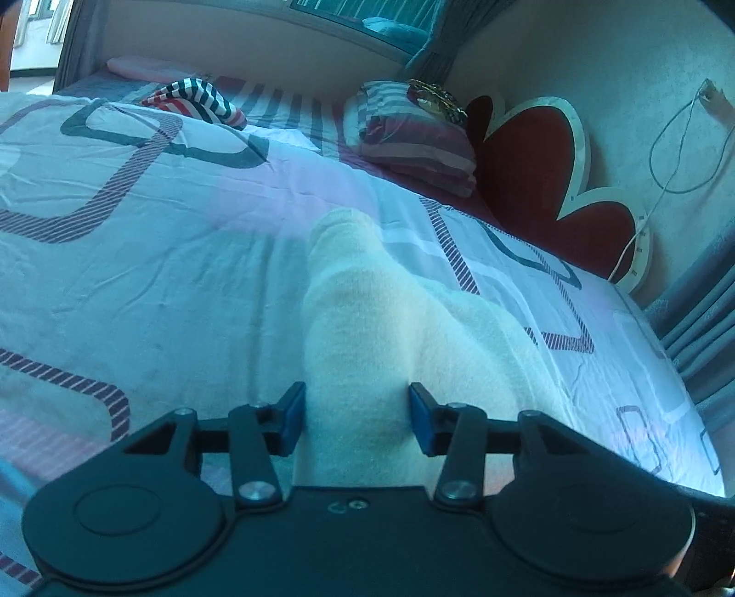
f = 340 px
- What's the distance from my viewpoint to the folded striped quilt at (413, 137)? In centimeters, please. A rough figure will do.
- The depth is 114 centimeters.
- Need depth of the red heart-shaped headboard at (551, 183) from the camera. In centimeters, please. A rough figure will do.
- Looks like 107 centimeters.
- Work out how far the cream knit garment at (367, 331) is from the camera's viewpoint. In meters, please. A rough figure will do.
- 0.14 meters, roughly.
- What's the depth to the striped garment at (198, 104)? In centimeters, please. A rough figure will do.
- I'd say 63 centimeters.
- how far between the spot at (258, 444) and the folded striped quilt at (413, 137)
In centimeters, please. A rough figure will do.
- About 128 centimeters, straight-line.
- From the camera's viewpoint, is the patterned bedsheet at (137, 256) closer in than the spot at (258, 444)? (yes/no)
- No.
